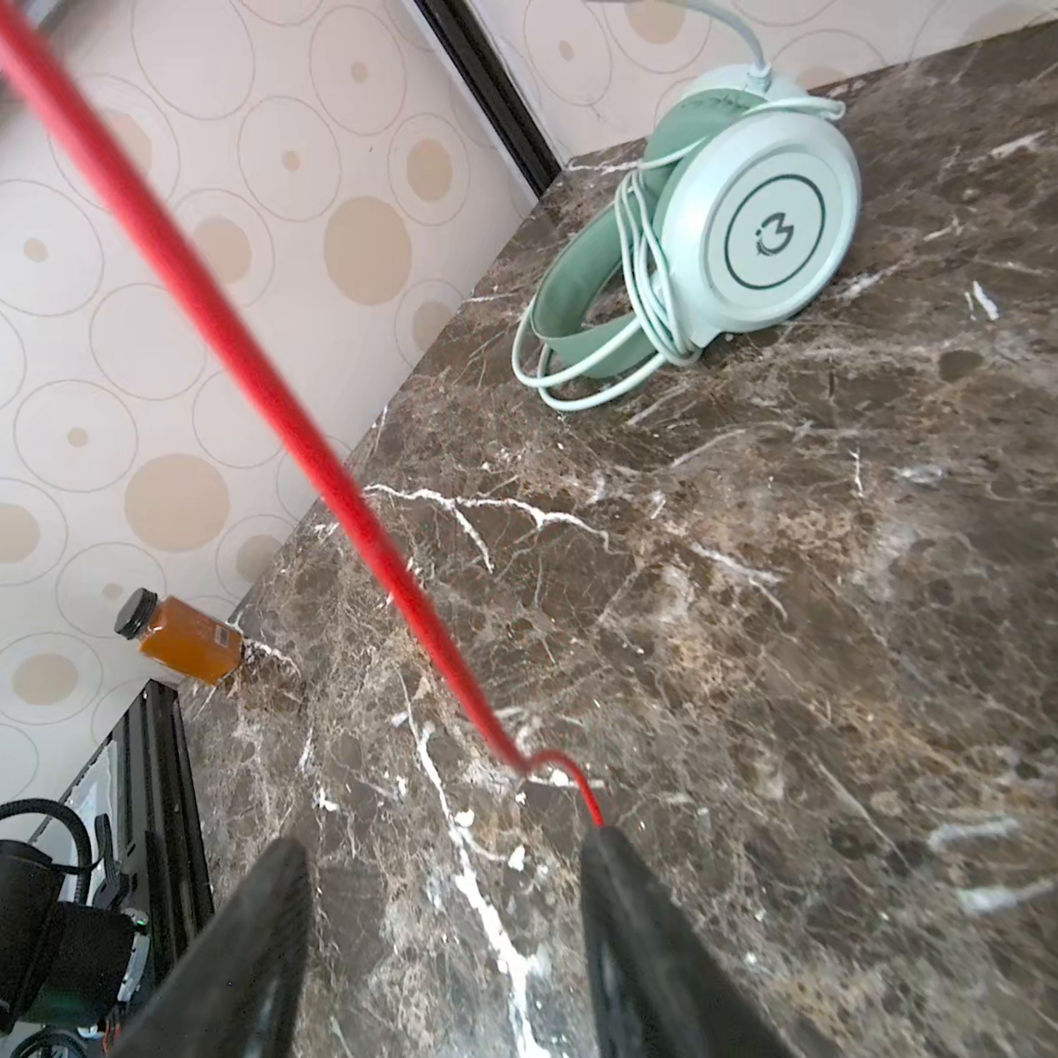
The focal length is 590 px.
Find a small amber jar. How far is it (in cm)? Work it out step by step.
Position in the image: (188, 646)
Edge pixels: (123, 608), (238, 666)
Span in pixels = √((238 − 123)² + (666 − 608)²) = 129 px
Physical span ≈ 11.3 cm
Distance from the camera = focal length × physical span / span in pixels = 590 × 11.3 / 129 = 51.7 cm
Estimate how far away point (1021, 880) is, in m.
0.173
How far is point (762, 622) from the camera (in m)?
0.262
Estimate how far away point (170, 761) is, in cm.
55.9
